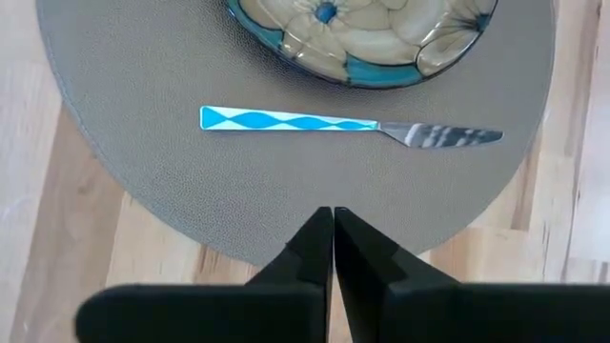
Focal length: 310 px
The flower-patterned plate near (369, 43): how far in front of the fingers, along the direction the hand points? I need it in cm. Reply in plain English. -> In the gripper's forward direction, the gap from the tips to the flower-patterned plate near (369, 43) measures 13.8 centimetres.
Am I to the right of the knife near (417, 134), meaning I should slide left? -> No.
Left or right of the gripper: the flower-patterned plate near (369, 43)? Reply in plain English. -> In the photo, the flower-patterned plate near (369, 43) is found to the right of the gripper.
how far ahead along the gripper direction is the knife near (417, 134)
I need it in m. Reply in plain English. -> The knife near (417, 134) lies ahead of the gripper tips, along the gripper axis, by 0.132 metres.
